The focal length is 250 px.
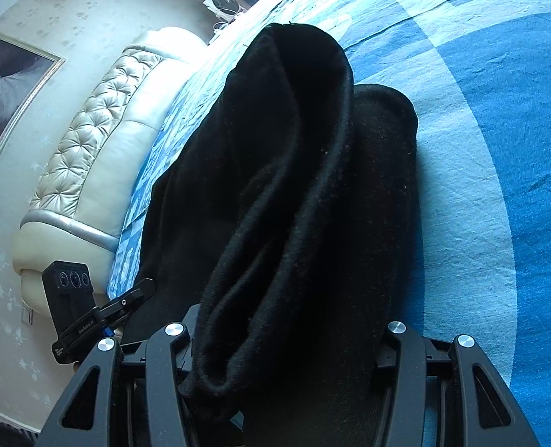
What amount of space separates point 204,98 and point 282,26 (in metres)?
0.611

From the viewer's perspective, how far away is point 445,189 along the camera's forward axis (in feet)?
0.287

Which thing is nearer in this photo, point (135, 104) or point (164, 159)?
point (164, 159)

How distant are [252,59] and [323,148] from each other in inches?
2.25

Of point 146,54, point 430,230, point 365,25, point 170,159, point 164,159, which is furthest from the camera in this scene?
point 146,54

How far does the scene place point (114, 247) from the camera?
2.999 feet

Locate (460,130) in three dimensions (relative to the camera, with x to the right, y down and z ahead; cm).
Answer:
(8.8, -4.4, 8.6)

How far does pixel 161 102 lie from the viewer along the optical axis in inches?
46.67

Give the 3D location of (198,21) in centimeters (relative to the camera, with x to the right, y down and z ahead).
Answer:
(-82.9, -207.4, 179.0)

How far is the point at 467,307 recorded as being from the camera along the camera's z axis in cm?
6.6

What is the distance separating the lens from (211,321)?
7.8 cm

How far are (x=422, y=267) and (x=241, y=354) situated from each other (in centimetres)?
7.7

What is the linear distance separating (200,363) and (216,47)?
1.528 meters

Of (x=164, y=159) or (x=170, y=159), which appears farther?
(x=164, y=159)

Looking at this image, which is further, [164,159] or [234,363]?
[164,159]

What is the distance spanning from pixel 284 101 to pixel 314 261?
0.072 m

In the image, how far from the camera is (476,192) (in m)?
0.075

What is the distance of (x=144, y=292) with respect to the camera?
0.219 m

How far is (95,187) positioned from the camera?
0.917m

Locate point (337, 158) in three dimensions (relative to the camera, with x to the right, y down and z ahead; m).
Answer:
(0.023, -0.024, 0.086)

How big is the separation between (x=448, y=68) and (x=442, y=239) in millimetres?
105

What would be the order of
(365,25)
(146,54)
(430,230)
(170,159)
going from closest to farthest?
(430,230) < (365,25) < (170,159) < (146,54)

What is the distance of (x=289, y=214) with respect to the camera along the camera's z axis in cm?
9.3
